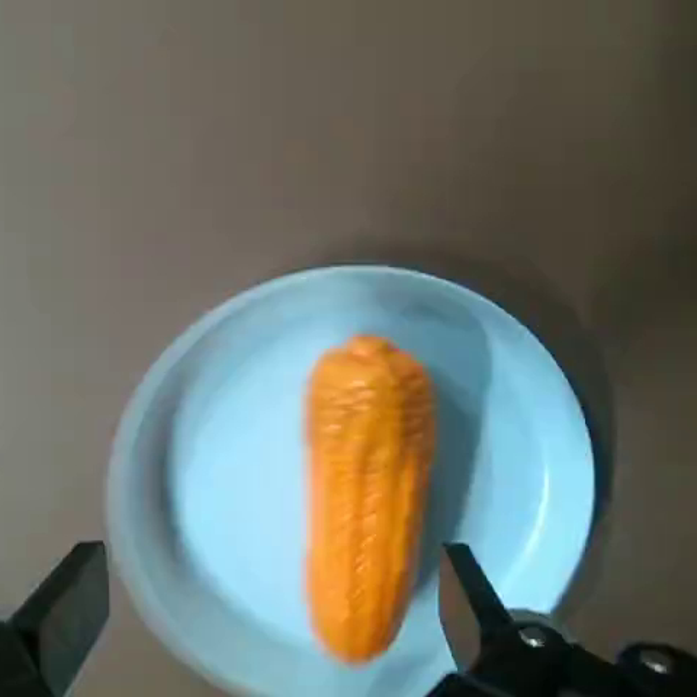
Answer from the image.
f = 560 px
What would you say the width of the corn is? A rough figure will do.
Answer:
I'd estimate 4 cm.
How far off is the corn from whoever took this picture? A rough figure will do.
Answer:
18 cm.
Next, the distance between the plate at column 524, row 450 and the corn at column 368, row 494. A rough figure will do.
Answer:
~8 cm
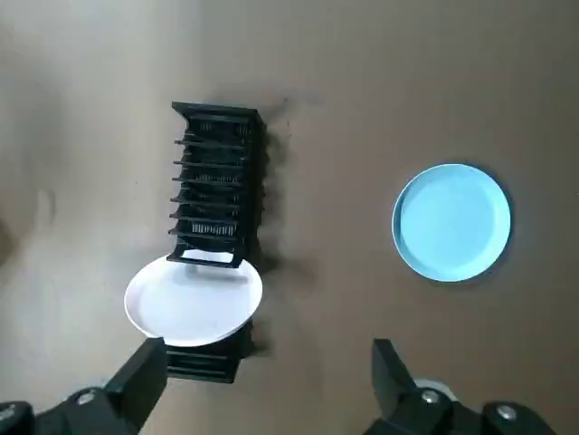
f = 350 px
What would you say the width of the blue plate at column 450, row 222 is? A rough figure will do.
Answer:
I'd estimate 19 cm.
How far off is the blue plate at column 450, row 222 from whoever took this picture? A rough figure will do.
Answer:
56 cm.
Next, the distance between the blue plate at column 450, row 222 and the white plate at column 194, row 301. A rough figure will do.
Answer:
~41 cm
